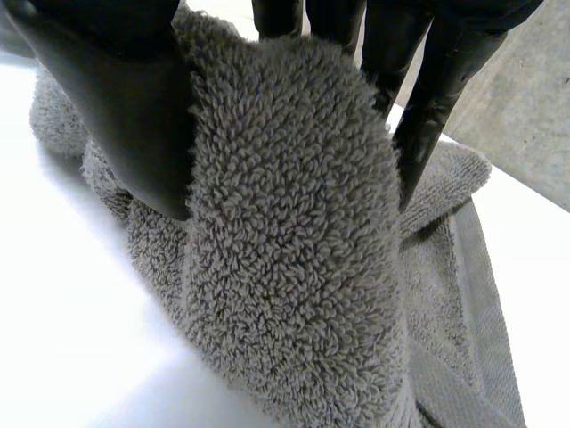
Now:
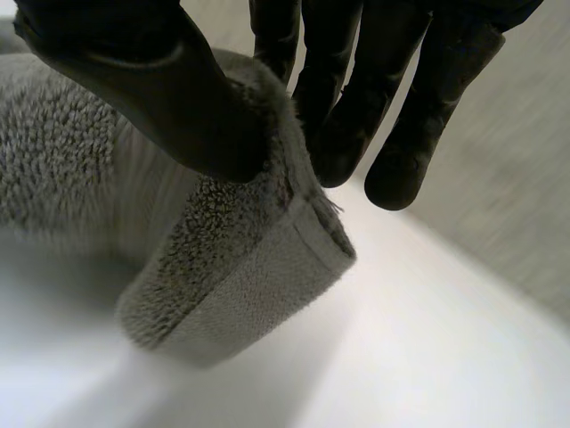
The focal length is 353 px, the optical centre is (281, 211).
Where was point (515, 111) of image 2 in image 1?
out of view
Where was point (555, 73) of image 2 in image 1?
out of view
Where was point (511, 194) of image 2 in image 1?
out of view
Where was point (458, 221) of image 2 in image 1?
out of view
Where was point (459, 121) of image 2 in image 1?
out of view
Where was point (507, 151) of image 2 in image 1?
out of view
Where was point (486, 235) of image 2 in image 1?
out of view
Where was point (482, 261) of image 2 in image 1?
out of view
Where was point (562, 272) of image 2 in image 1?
out of view
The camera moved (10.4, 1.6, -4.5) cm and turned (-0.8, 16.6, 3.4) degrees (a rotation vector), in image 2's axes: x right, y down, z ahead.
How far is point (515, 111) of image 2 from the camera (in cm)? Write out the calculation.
Same point in image 1: out of view, so can't triangulate
Depth by eye ≈ 54.5 cm
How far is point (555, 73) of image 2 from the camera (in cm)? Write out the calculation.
Same point in image 1: out of view, so can't triangulate
Depth by eye ≈ 51.3 cm
